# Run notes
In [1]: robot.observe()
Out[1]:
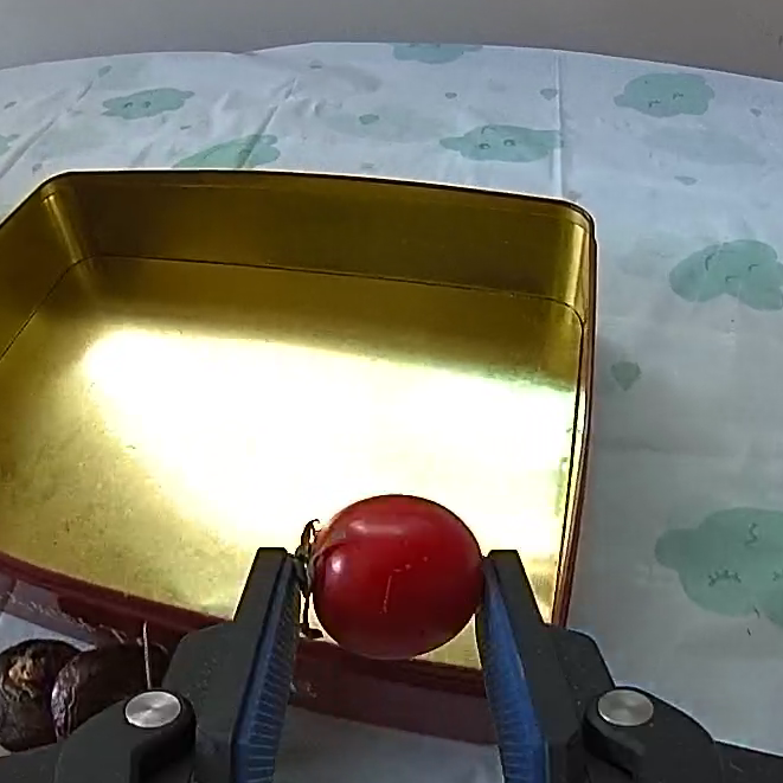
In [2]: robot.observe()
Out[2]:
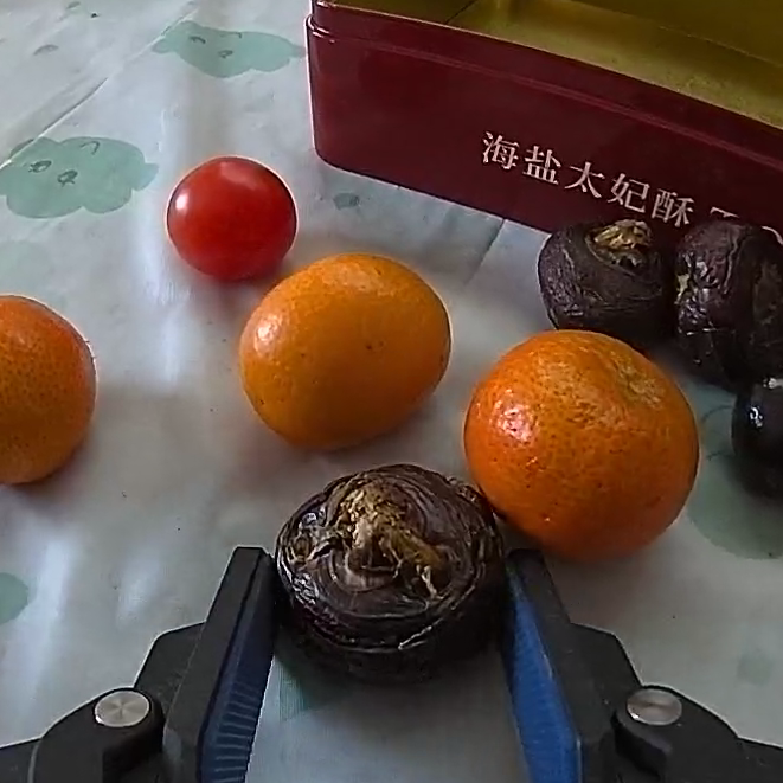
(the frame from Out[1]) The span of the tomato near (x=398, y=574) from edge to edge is 2.7 centimeters.
